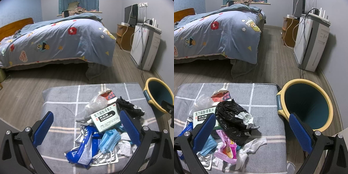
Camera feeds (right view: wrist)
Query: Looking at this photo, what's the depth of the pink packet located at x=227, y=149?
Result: 0.161 m
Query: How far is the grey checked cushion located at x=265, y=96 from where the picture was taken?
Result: 0.370 m
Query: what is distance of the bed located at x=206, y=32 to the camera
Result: 0.534 m
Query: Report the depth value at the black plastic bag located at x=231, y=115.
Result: 0.231 m
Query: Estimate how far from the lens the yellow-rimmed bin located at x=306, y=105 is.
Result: 0.478 m
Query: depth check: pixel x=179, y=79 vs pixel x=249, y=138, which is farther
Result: Pixel x=179, y=79
